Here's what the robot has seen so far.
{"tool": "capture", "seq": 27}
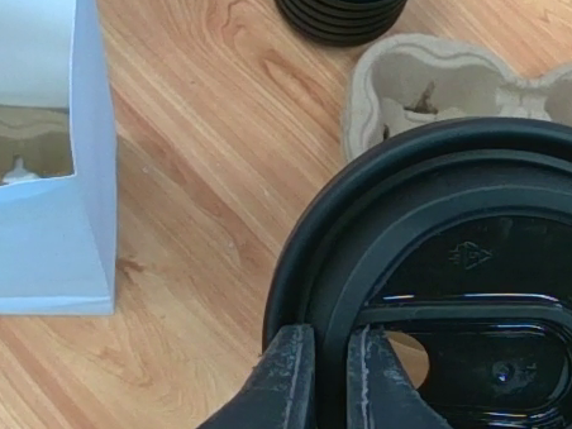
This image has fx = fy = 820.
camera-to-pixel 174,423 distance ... 47cm
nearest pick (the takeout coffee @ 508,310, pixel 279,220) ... The takeout coffee @ 508,310
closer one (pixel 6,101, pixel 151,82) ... Pixel 6,101
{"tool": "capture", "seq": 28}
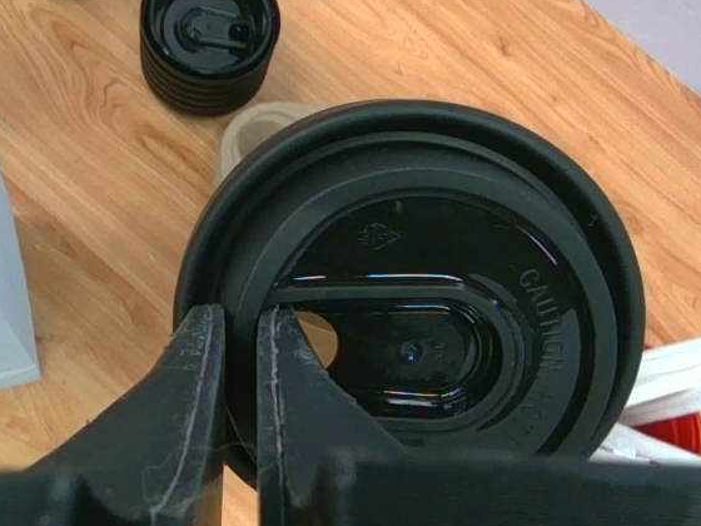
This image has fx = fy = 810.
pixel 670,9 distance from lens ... 65cm
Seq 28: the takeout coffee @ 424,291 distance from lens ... 15cm
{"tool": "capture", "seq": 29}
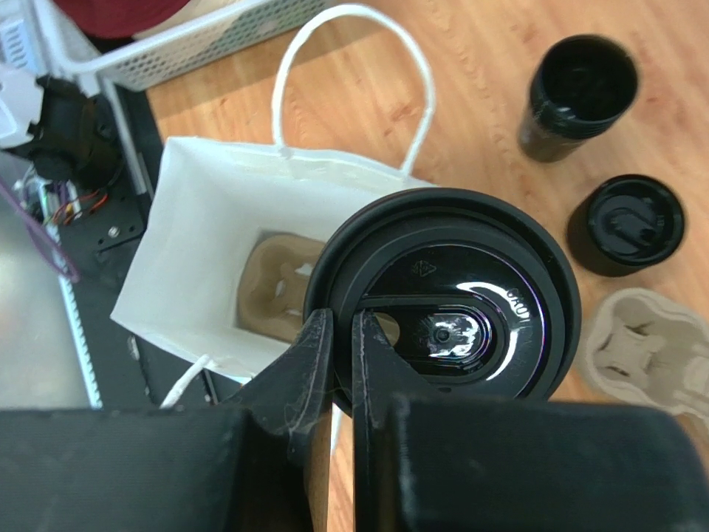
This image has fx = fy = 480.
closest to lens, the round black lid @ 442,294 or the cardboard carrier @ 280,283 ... The round black lid
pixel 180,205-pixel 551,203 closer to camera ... Pixel 180,205
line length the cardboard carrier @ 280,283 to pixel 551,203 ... 32cm
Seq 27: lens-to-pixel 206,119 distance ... 52cm
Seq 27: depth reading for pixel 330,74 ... 54cm
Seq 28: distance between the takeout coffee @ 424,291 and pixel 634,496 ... 11cm
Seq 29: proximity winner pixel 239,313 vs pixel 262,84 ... Pixel 239,313
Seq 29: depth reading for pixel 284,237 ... 50cm
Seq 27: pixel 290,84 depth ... 53cm
